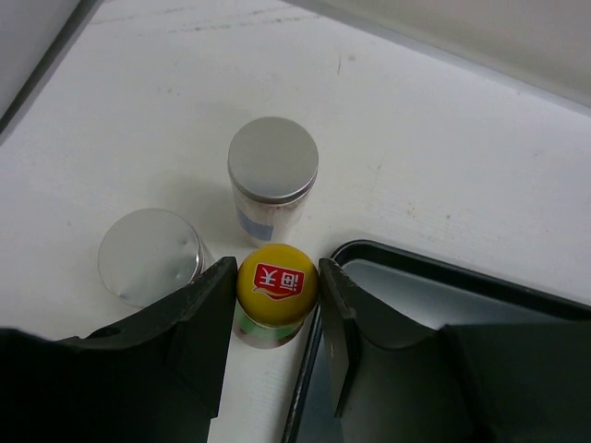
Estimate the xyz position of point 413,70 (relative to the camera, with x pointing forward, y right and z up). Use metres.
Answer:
(0.439, 0.153, 0.192)

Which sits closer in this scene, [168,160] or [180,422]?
[180,422]

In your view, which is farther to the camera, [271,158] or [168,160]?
[168,160]

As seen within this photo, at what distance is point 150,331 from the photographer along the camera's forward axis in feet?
0.241

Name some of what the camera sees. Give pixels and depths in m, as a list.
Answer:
- yellow-capped bottle (278, 287): 0.135 m
- black tray (418, 260): 0.351 m
- worktop (415, 138): 0.413 m

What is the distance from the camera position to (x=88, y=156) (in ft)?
1.226

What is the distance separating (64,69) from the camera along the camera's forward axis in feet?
1.307

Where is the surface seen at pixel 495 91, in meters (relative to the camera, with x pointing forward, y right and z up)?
(0.442, 0.256, 0.167)

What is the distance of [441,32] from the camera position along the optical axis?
447 mm

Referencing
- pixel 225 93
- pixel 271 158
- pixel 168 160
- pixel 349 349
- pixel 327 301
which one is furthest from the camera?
pixel 225 93

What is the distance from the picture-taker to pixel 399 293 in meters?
0.362

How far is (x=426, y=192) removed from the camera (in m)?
0.396

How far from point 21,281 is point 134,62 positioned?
0.860 feet

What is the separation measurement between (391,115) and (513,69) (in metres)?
0.181

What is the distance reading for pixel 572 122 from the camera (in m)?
0.439

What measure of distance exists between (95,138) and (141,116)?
5.3 centimetres

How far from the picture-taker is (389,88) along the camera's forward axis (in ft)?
1.406

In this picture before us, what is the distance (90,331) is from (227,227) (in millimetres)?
158
